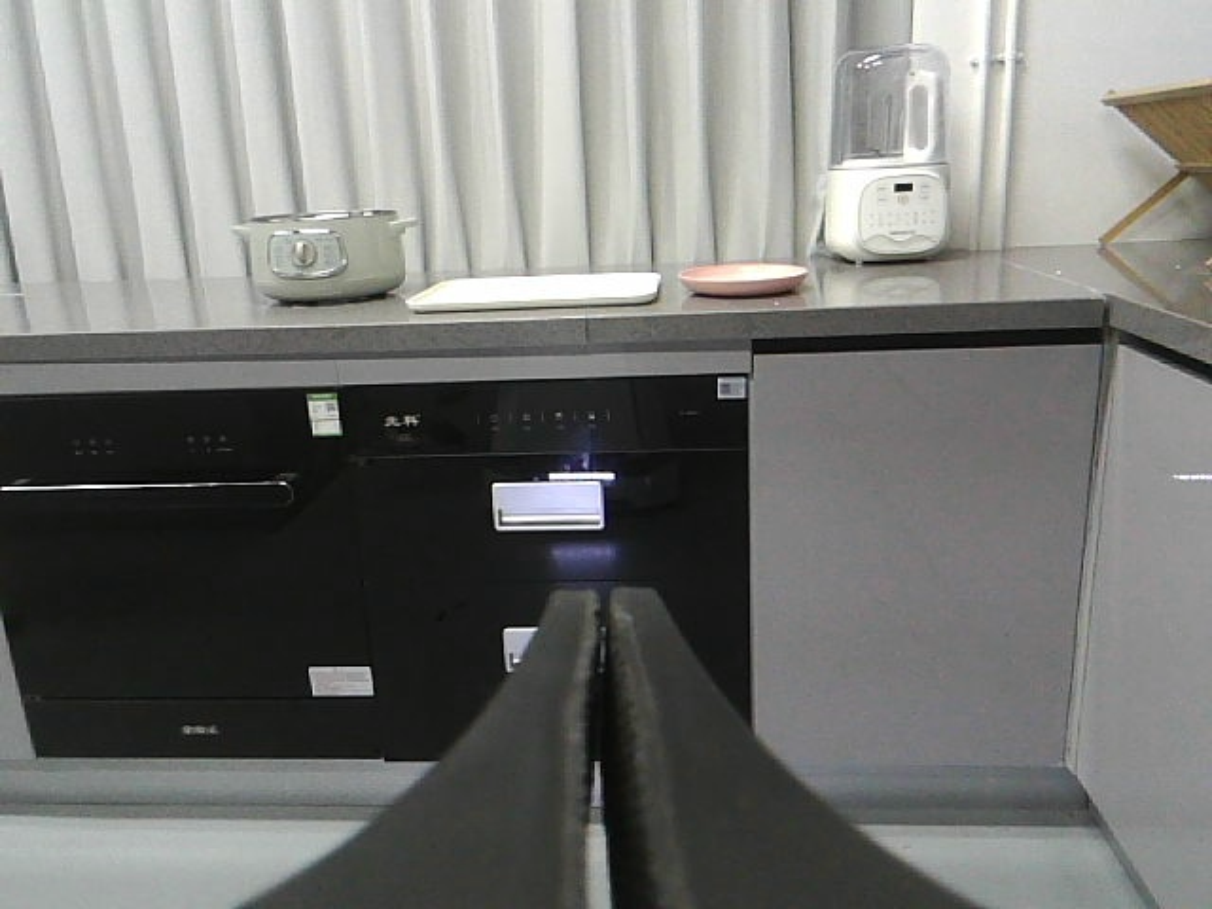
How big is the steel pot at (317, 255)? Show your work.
Real size ≈ 23.4 cm
Endpoints: (250, 255), (402, 255)
Size in the image = 402 - 250 = 152 px
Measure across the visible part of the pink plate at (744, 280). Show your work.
Real size ≈ 17.4 cm
Endpoints: (682, 280), (802, 280)
Size in the image = 802 - 682 = 120 px
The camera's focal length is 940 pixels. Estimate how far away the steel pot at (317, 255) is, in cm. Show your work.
Depth = focal length × real size / size in the image = 940 × 23.4 / 152 = 144.7 cm
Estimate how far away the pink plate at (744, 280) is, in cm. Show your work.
Depth = focal length × real size / size in the image = 940 × 17.4 / 120 = 136.3 cm
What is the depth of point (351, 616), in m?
1.450
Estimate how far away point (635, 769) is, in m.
0.083
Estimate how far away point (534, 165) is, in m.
1.872
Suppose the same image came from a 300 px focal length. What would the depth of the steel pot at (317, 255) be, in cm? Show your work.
Depth = focal length × real size / size in the image = 300 × 23.4 / 152 = 46.2 cm
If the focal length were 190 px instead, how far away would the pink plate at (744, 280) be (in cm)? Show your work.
Depth = focal length × real size / size in the image = 190 × 17.4 / 120 = 27.5 cm
